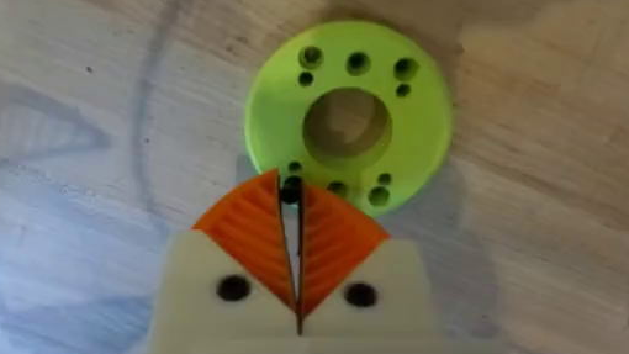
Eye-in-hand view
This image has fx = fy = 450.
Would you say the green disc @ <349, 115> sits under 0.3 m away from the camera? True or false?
True

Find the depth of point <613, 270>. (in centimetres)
Depth: 24.1 cm.

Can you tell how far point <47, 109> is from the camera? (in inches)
Somewhere near 8.3 in.

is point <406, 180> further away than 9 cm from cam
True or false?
True

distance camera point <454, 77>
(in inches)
It's 8.0 in away.

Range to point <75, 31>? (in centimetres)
19.6 cm.

